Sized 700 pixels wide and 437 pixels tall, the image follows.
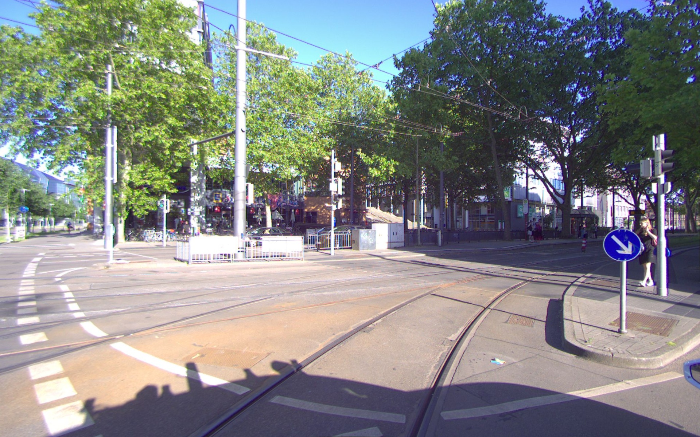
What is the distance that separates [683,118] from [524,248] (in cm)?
979

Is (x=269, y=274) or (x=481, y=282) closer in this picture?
(x=481, y=282)

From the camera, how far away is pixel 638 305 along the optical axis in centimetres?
599

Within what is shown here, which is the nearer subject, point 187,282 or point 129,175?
point 187,282

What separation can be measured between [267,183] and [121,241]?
1320 centimetres

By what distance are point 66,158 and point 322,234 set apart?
2100cm

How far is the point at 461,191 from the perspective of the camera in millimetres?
53851

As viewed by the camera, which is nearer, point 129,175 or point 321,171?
point 129,175

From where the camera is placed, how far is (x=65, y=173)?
25626mm

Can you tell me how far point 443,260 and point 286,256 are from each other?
20.4 feet

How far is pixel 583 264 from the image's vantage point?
12.7 m

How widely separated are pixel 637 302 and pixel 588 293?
904 millimetres

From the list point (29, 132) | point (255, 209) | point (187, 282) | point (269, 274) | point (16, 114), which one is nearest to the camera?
point (187, 282)

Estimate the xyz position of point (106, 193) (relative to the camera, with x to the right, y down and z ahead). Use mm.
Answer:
(-15943, -1688, 23226)

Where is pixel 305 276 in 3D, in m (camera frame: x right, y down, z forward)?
(-1.27, 1.44, 9.75)

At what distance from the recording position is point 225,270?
36.0 feet

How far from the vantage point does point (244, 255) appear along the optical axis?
47.6 ft

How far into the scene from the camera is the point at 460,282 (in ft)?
28.9

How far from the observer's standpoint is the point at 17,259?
13079mm

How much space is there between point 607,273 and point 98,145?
103ft

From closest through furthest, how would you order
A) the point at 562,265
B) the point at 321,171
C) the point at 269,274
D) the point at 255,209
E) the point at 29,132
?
the point at 269,274
the point at 562,265
the point at 29,132
the point at 321,171
the point at 255,209

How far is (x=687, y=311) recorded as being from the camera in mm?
6190

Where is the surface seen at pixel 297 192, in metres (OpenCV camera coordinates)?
(-10.59, -5.25, 68.53)
